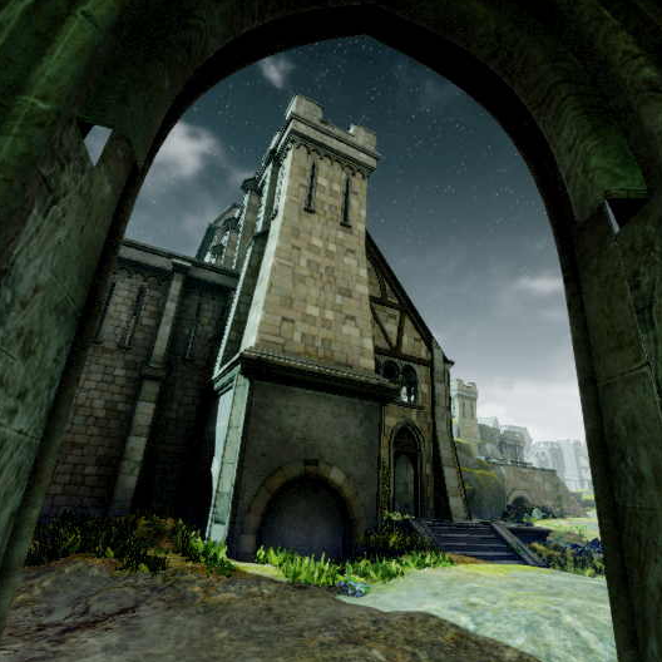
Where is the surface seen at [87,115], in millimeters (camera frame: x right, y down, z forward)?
(-580, -514, 943)

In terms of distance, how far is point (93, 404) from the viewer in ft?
44.8

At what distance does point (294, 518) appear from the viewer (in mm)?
11021

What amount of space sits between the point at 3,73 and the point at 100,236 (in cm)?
49

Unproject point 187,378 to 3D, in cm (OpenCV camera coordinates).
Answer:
(-545, 175, 1542)

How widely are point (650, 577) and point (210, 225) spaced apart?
33.4 meters

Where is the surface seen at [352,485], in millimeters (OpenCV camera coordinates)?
(642, 4417, 11710)

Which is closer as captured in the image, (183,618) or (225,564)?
(183,618)

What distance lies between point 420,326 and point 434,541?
9.13 m

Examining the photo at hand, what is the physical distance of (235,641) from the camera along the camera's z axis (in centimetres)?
550

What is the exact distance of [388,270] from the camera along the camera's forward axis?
62.1ft

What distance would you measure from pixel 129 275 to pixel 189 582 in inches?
462

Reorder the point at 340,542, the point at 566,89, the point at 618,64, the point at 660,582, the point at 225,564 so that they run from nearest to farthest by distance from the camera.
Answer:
the point at 660,582, the point at 618,64, the point at 566,89, the point at 225,564, the point at 340,542

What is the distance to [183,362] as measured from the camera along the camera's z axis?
51.0 feet

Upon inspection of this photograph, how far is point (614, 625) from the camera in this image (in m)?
1.10

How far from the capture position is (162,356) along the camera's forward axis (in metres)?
14.8

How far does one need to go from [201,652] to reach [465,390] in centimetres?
5736

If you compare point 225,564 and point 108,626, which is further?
point 225,564

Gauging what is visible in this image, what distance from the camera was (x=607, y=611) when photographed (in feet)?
22.1

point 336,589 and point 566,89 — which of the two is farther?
point 336,589

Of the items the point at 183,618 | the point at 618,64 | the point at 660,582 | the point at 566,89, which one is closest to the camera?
the point at 660,582

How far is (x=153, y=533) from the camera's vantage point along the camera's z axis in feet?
34.8

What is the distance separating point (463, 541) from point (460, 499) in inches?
87.3
